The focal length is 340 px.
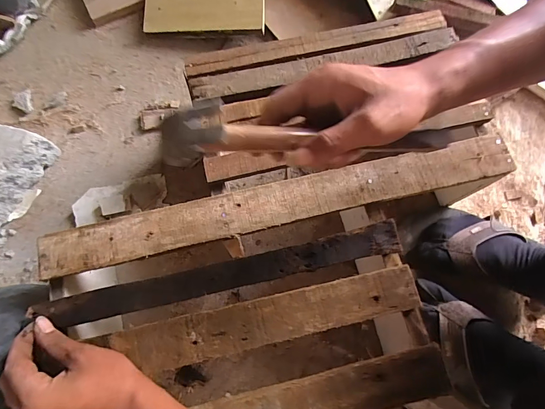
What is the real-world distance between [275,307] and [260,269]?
0.042m

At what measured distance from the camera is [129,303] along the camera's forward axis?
0.341 meters

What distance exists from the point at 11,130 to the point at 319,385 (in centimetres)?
56.2

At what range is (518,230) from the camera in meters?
0.569

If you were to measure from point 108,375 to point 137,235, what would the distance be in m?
0.139

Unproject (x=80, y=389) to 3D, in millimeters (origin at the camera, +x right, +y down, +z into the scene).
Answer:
(-160, 154, 282)

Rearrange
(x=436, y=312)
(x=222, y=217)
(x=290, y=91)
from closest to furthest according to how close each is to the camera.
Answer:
(x=290, y=91) → (x=222, y=217) → (x=436, y=312)

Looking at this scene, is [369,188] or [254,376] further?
[254,376]

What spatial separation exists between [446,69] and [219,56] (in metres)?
0.296

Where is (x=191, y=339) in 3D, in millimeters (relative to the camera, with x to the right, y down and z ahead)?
(-81, 135, 341)

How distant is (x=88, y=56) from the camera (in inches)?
24.89

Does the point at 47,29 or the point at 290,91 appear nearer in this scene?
the point at 290,91

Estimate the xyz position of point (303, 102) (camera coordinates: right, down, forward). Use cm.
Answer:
(2.4, -7.9, 26.2)

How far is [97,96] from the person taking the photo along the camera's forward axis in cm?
61.1

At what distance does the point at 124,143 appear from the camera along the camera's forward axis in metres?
0.582

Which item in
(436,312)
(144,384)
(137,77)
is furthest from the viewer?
(137,77)

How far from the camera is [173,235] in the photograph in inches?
14.78

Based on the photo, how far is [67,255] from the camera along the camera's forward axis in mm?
366

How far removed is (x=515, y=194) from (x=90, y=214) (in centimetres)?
70.5

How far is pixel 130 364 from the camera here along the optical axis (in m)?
0.320

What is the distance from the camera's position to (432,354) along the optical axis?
33.5cm

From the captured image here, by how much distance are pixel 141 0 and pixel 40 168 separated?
1.208 ft

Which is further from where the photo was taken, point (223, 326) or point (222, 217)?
point (222, 217)
